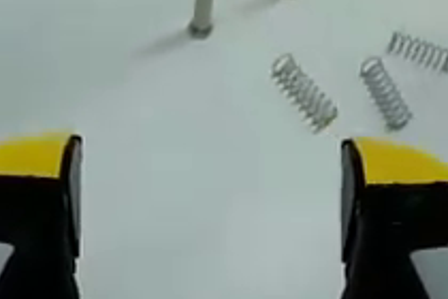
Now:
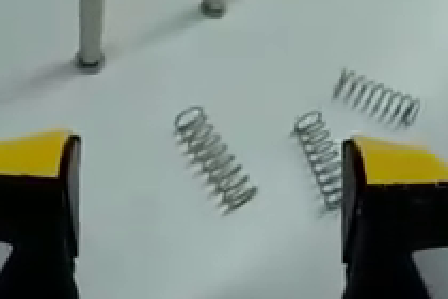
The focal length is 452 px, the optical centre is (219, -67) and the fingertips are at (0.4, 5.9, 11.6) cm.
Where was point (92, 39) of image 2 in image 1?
[204, 10]
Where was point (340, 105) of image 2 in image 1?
[393, 57]
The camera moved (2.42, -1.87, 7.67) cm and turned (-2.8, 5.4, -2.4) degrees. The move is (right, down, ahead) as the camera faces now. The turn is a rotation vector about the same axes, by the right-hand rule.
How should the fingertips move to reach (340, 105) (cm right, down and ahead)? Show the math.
Same point in image 1: (393, 57)
Lens distortion: large, but it mostly cancels out here
With the camera's turn undone = (393, 57) rotated by (2.8, -5.4, 2.4) degrees = (339, 36)
Shift in y = 36 - 105 = -69 px
Pixels from centre = 36 - (-67) = 103 px
Depth = (focal length · move down - pixels from centre · move ahead) / shift = (452 · (-1.87) - 103 · 7.67) / (-69) = (-845.24 - 790.01) / (-69) = -1635.25 / (-69) = 23.7 cm
Right of the camera ≈ 6.9 cm
Down from the camera ≈ 9.8 cm
From the fingertips = (right, down, depth) - fingertips = (6.9, 9.8, 23.7) - (0.4, 5.9, 11.6) = (6.5, 3.9, 12.1) cm
Would the fingertips close on that exact spot? no
